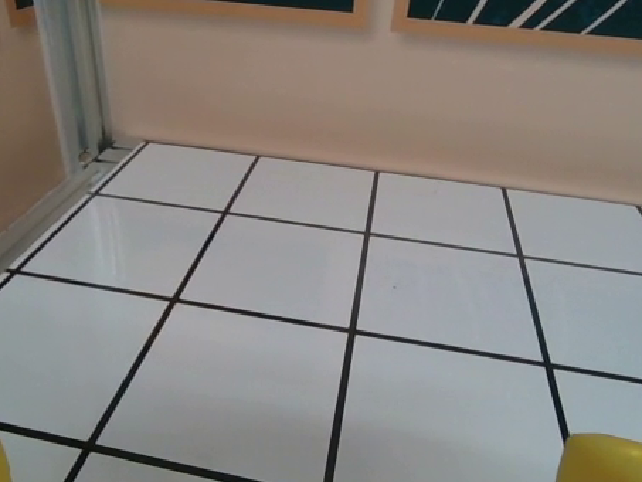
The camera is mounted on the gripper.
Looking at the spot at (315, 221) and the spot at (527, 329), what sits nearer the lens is the spot at (527, 329).
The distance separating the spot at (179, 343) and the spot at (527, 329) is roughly 7.4 inches.
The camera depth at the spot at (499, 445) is 9.7 inches.
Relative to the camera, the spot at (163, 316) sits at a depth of 11.7 inches.
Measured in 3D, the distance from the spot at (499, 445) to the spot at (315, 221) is 7.7 inches.
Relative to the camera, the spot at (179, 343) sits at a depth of 11.0 inches.
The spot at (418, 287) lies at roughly 13.3 inches from the camera.
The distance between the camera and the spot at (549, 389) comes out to 10.9 inches.
